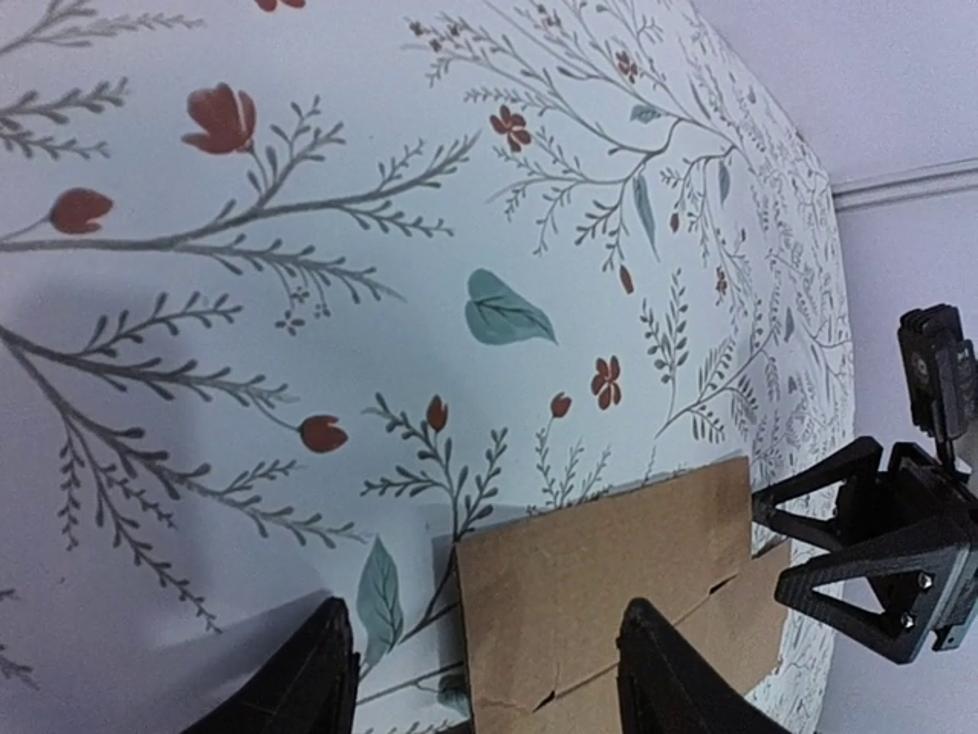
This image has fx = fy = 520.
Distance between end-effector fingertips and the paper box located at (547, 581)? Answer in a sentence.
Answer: From the end effector fingertips to the paper box located at (547, 581) it is 0.044 metres.
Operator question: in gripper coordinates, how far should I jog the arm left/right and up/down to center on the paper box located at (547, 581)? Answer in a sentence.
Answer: Aligning the claw with the paper box located at (547, 581) in the gripper's frame takes 0.017 metres to the right and 0.024 metres down.
